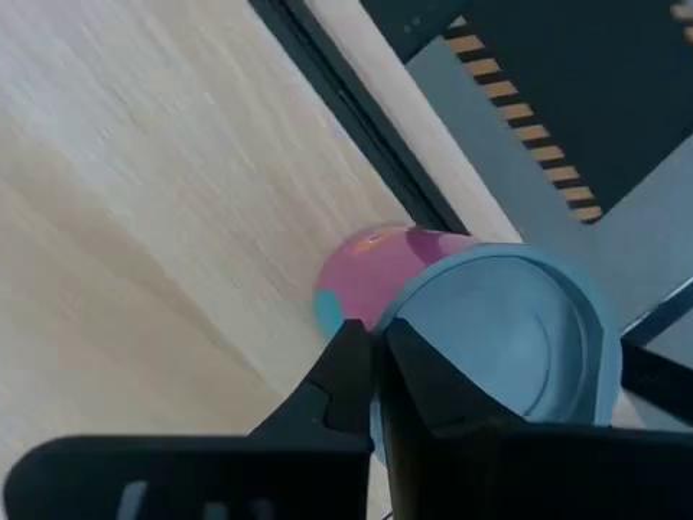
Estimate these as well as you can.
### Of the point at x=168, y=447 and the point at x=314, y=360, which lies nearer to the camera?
point at x=168, y=447

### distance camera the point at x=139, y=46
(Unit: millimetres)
159

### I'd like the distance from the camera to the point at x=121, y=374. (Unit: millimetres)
173

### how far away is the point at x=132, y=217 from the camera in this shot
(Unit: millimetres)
166

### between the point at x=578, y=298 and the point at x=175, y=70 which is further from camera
point at x=175, y=70

